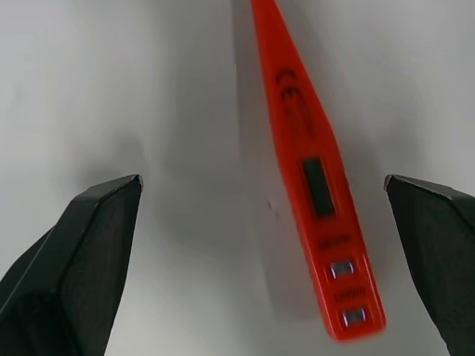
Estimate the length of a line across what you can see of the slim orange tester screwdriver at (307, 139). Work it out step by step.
Physical span ~ 1.6 cm
Edges: (275, 148), (332, 133)
Span in pixels = sqrt((332 - 275)**2 + (148 - 133)**2) = 59 px
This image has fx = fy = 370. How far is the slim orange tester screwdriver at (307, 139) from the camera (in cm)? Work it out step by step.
Depth = focal length * physical span / span in pixels = 370 * 1.6 / 59 = 10.0 cm
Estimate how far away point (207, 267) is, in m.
0.104
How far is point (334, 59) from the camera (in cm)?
10.0
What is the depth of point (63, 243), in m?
0.066
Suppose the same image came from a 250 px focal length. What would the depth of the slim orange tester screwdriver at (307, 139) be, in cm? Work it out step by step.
Depth = focal length * physical span / span in pixels = 250 * 1.6 / 59 = 6.8 cm
